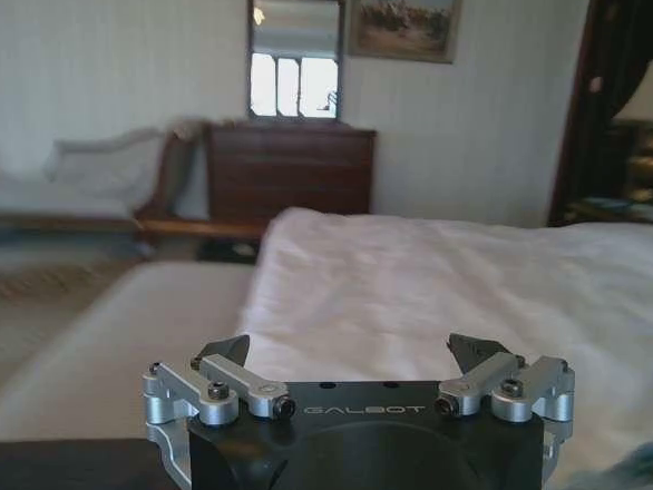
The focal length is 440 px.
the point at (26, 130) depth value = 322.4 centimetres
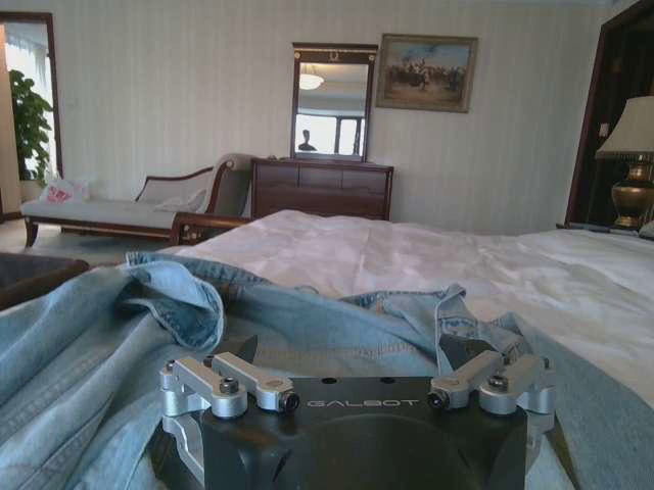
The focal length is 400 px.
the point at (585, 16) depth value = 324.9 centimetres
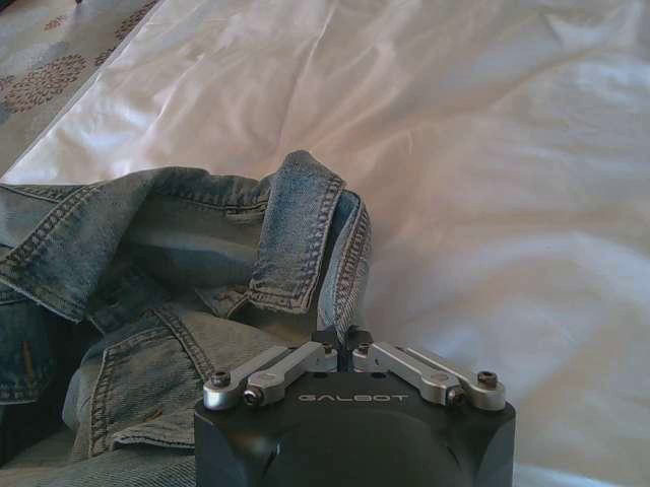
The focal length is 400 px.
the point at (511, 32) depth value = 48.3 centimetres
